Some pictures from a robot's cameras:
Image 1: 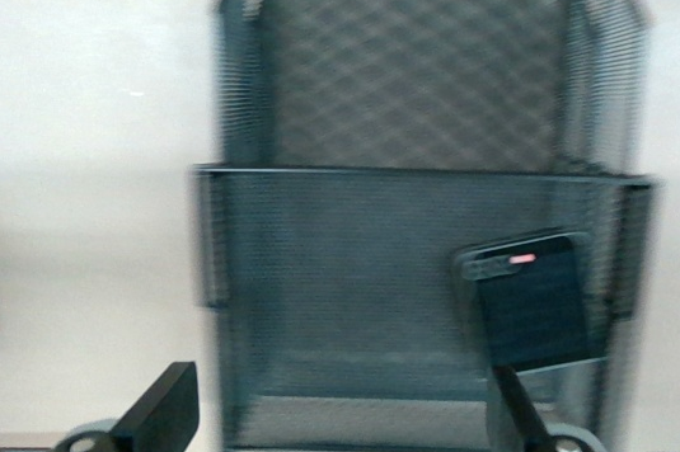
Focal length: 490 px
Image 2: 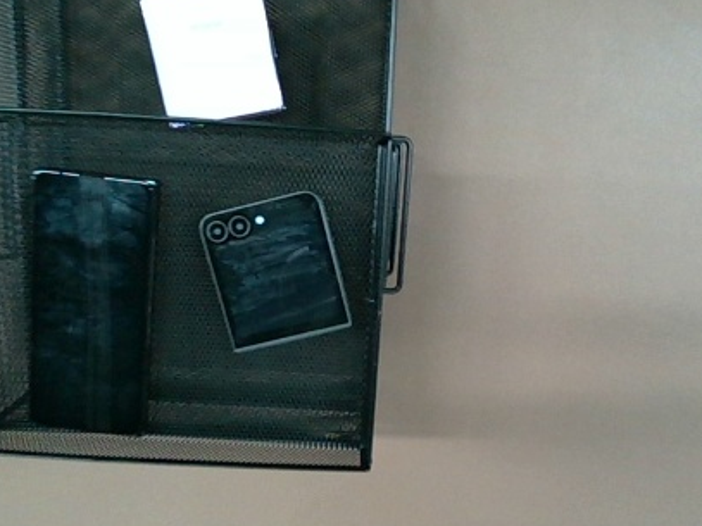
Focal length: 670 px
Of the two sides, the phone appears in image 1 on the right.
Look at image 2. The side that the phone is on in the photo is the left.
